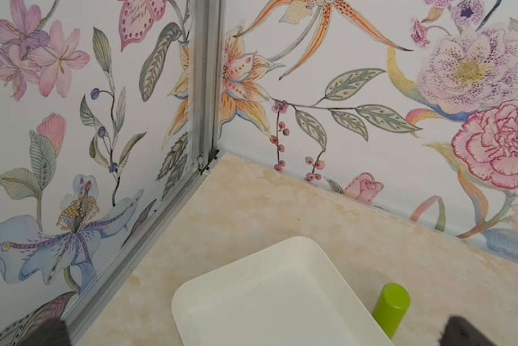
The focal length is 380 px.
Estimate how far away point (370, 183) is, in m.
0.602
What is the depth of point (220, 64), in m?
0.595
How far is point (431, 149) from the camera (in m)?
0.539
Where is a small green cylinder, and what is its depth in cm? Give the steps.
Position in the image: (394, 299)
Endpoints: (380, 327), (401, 286)
Span in pixels = √((401 - 380)² + (327 - 286)²) = 46 px
True span ≈ 4.8 cm
Distance = focal length · true span / span in pixels = 380 · 4.8 / 46 = 39.7 cm
